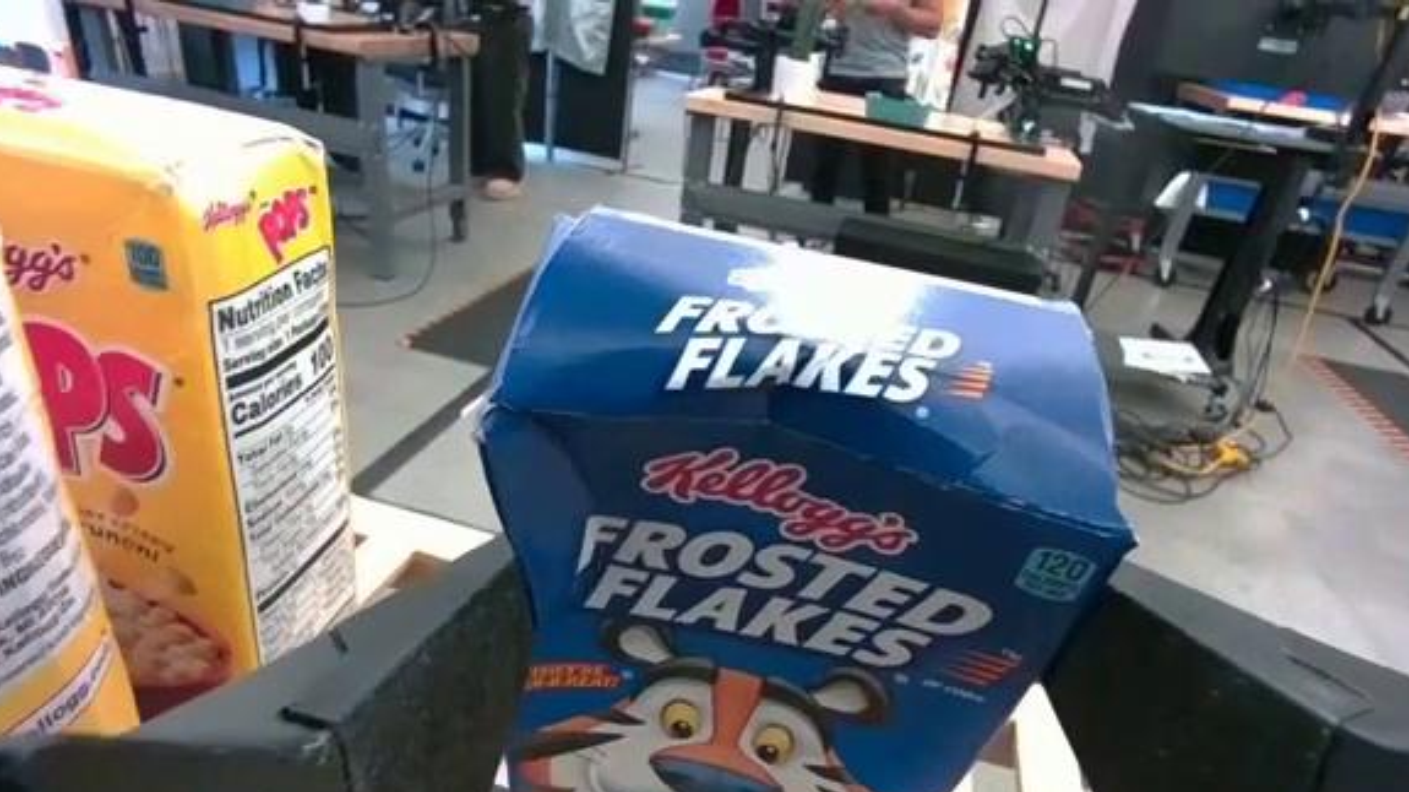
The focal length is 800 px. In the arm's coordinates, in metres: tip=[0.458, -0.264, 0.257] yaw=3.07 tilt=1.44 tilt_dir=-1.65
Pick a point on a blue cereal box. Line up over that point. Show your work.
Blue cereal box: at (795, 430)
Where the gripper would land: (801, 571)
Error right in the image ≈ -0.006 m
Error up in the image ≈ -0.018 m (measured in the arm's xy plane; from this camera angle, the point appears above the landing spot)
Image right, in the arm's axes = (cos(yaw), sin(yaw)) = (cos(3.07), sin(3.07)) = (-0.997, 0.072)
Image up, in the arm's axes = (-sin(yaw), cos(yaw)) = (-0.072, -0.997)
Move = error right × image right + error up × image up = -0.006 × (-0.997, 0.072) + (-0.018) × (-0.072, -0.997) = (0.007, 0.018) m
Goal = tip + move = (0.458, -0.264) + (0.007, 0.018) = (0.465, -0.246) m
Length of the move = √(0.007² + 0.018²) = 0.019 m
Lined up already (within 0.02 m)? 0.019 < 0.02, so yes
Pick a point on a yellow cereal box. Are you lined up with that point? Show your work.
Yellow cereal box: at (153, 194)
Where the gripper would land: (801, 571)
Error right in the image ≈ -0.100 m
Error up in the image ≈ 0.033 m
Image right, in the arm's axes = (cos(yaw), sin(yaw)) = (cos(3.07), sin(3.07)) = (-0.997, 0.072)
Image up, in the arm's axes = (-sin(yaw), cos(yaw)) = (-0.072, -0.997)
Move = error right × image right + error up × image up = -0.100 × (-0.997, 0.072) + 0.033 × (-0.072, -0.997) = (0.097, -0.040) m
Goal = tip + move = (0.458, -0.264) + (0.097, -0.040) = (0.555, -0.304) m
Length of the move = √(0.097² + (-0.040)²) = 0.105 m
Lined up (within 0.02 m)? 0.105 ≥ 0.02, so no
